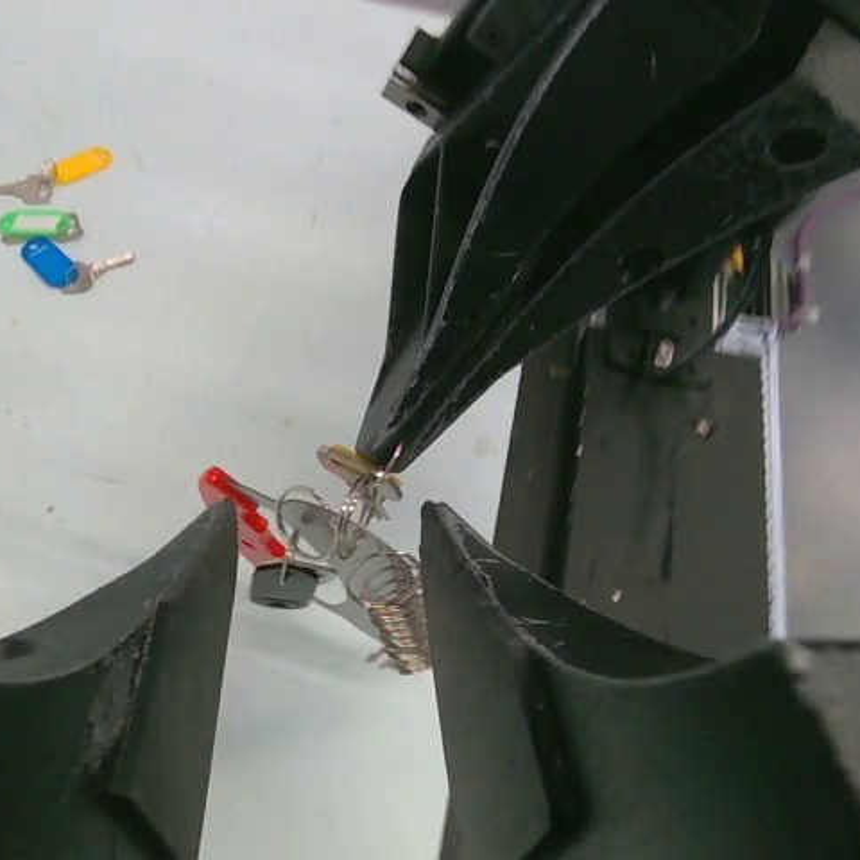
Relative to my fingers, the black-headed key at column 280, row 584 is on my left.
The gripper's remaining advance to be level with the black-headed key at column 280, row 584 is 1.5 centimeters.
